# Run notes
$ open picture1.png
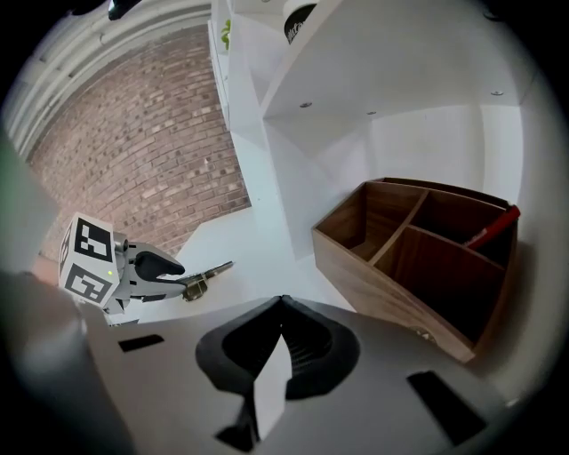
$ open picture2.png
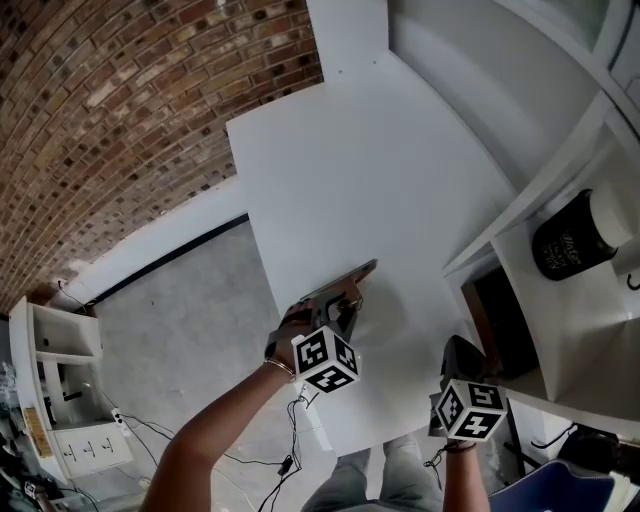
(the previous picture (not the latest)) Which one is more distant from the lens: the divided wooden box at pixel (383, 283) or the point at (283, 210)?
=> the point at (283, 210)
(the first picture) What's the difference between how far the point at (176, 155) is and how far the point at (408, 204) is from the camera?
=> roughly 55.3 centimeters
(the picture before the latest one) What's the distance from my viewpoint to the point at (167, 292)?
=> roughly 16.8 centimeters
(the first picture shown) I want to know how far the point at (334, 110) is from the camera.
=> roughly 15.6 centimeters
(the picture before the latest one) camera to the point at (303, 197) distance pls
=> roughly 20.2 centimeters
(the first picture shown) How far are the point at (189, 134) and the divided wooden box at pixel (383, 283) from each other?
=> roughly 112.7 centimeters
